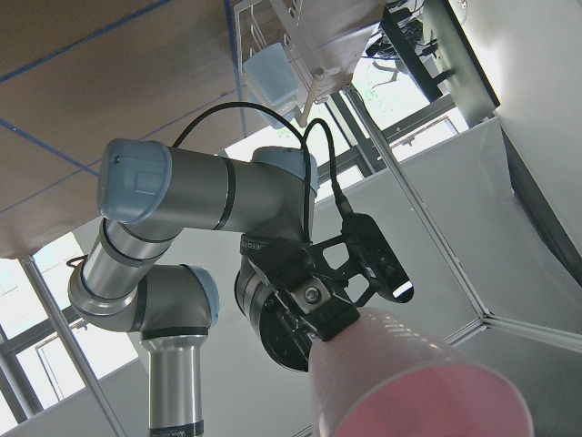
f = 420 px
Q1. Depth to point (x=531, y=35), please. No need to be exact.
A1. Depth: 2.18 m.

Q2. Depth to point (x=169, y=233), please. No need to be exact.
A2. Depth: 0.45 m.

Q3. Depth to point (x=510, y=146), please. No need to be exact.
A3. Depth: 2.81 m.

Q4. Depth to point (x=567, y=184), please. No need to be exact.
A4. Depth: 2.52 m.

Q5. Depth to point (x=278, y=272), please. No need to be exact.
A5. Depth: 0.28 m.

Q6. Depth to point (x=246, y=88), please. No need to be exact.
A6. Depth: 1.02 m.

